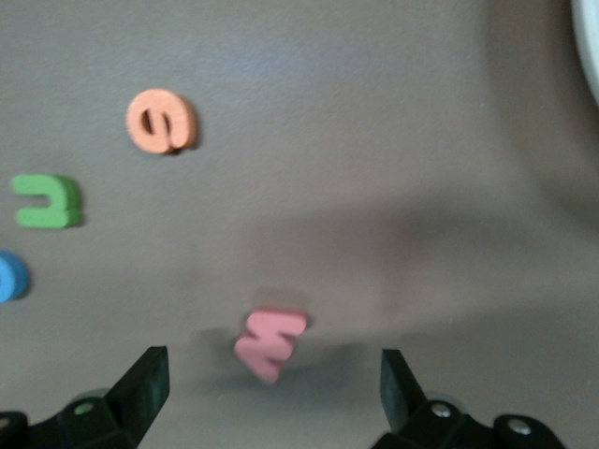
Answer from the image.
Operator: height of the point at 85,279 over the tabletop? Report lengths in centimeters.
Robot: 0.0 centimetres
